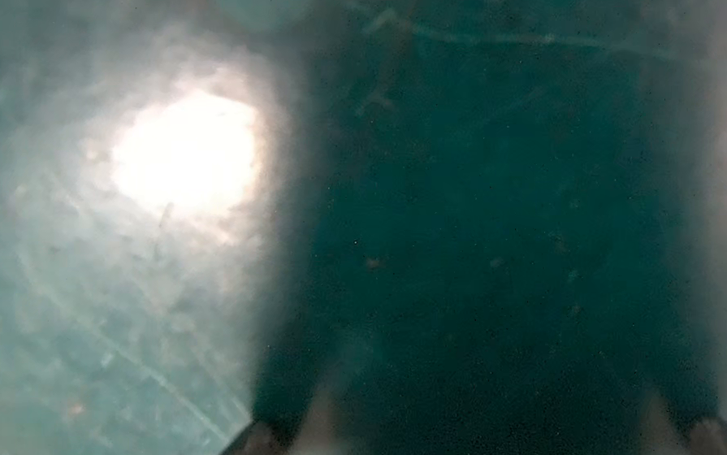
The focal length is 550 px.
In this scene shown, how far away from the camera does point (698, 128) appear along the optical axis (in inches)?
2.24

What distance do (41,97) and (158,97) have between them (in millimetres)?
13

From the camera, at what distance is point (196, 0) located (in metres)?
0.059

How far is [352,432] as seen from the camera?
10.4 cm

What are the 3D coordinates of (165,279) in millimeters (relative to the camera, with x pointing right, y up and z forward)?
(-26, -6, 86)

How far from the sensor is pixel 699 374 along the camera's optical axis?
82 mm

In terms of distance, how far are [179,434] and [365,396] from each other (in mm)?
35

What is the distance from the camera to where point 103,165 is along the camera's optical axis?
0.248ft

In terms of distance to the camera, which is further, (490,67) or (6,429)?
(6,429)

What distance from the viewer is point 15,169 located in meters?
0.078

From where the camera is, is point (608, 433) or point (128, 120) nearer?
point (128, 120)

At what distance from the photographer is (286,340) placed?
0.091 m

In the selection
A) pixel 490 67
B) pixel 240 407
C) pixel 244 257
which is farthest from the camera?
pixel 240 407

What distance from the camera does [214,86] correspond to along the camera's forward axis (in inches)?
2.58

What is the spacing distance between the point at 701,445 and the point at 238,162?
8.3cm

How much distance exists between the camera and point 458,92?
60 mm

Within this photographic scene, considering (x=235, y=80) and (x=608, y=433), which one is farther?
(x=608, y=433)

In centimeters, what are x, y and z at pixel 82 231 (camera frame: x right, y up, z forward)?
(-3.6, 0.1, 8.3)

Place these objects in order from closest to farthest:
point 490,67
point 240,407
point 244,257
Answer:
point 490,67, point 244,257, point 240,407

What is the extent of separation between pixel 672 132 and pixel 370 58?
0.118 ft

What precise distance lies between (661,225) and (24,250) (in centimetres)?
8.6

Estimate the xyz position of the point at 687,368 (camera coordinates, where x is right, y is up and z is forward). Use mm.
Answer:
(51, -21, 82)

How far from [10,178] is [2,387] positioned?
0.043m
